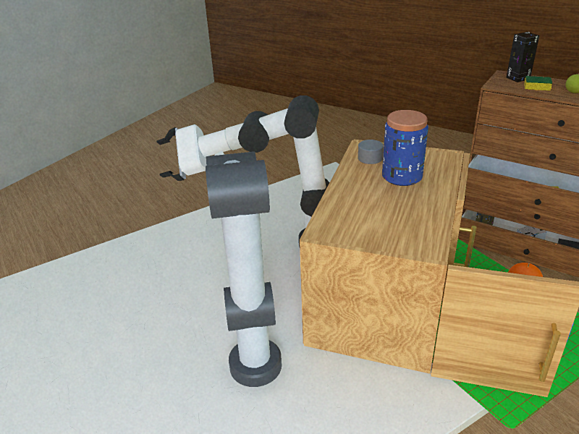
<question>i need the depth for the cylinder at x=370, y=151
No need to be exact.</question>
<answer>about 126 cm</answer>
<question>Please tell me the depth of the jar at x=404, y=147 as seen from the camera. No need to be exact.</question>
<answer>about 114 cm</answer>
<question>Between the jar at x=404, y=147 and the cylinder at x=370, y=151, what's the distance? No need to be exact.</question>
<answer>about 14 cm</answer>
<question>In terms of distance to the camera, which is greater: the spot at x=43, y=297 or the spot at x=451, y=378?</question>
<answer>the spot at x=43, y=297</answer>
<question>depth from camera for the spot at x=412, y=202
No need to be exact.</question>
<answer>about 114 cm</answer>
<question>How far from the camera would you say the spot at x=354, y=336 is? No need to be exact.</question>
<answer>about 113 cm</answer>
